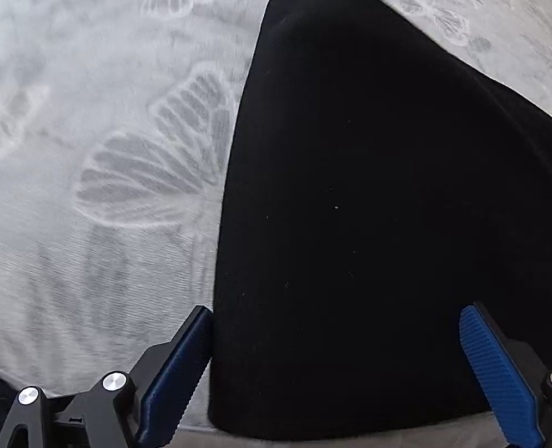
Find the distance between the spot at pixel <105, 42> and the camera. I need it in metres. 0.180 m
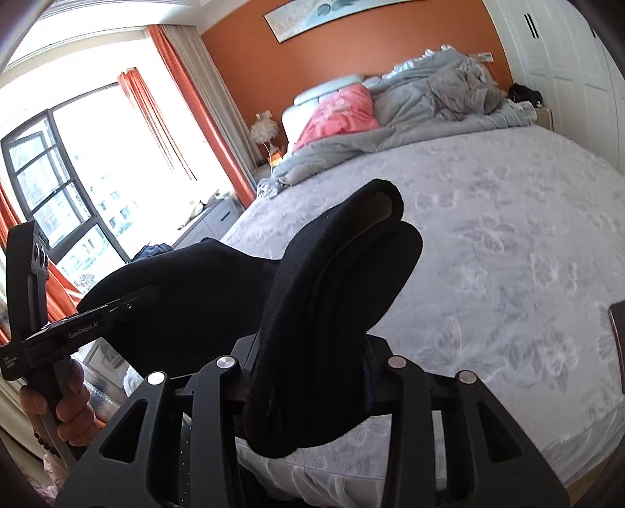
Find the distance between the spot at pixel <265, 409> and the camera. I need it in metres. 0.064 m
